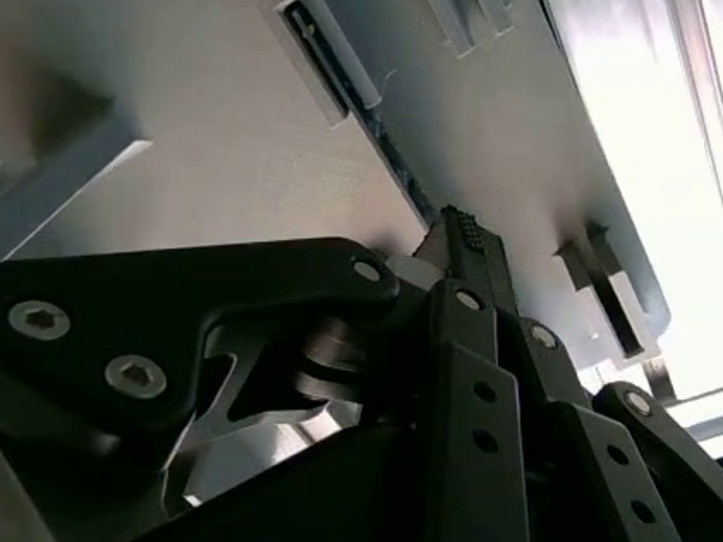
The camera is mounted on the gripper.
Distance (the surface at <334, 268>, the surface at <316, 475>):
43mm
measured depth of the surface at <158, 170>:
209mm
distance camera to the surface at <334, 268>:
114mm
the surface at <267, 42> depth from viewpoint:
188mm
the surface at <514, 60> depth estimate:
186mm
